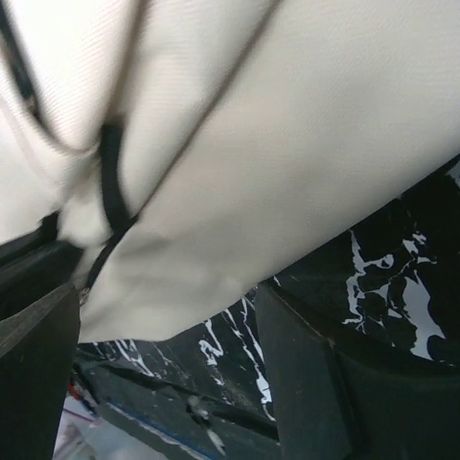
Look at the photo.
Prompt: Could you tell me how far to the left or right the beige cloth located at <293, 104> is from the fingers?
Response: 3.0 centimeters right.

